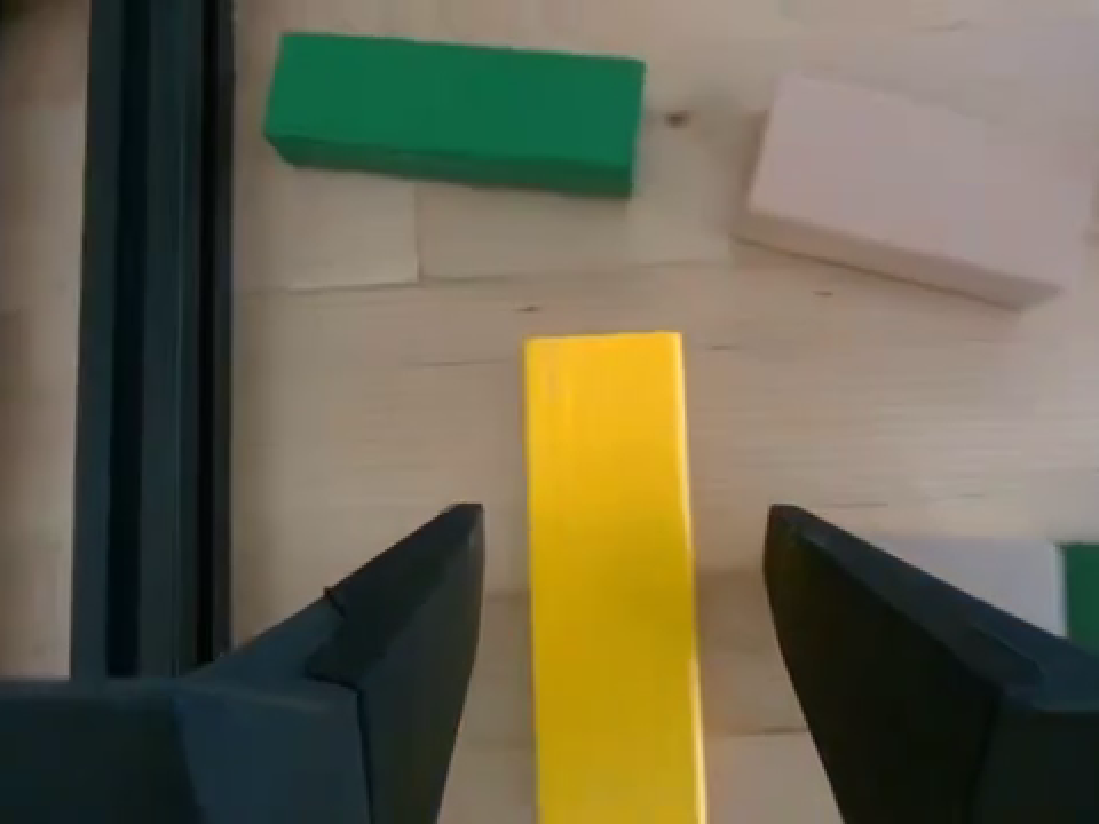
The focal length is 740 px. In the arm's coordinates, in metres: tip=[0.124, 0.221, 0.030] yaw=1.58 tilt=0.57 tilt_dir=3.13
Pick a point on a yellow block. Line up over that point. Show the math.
Yellow block: at (610, 550)
Where the gripper would land: (604, 555)
Error right in the picture ≈ 0.001 m
Error up in the picture ≈ 0.001 m
Picture right, in the arm's axes = (cos(yaw), sin(yaw)) = (cos(1.58), sin(1.58)) = (-0.009, 1.000)
Picture up, in the arm's axes = (-sin(yaw), cos(yaw)) = (-1.000, -0.009)
Move = error right · picture right + error up · picture up = 0.001 · (-0.009, 1.000) + 0.001 · (-1.000, -0.009) = (-0.001, 0.001) m
New position = tip + move = (0.124, 0.221) + (-0.001, 0.001) = (0.123, 0.222) m
Length of the move = √((-0.001)² + 0.001²) = 0.001 m
Lined up to begin with (within 0.02 m)? 0.001 < 0.02, so yes
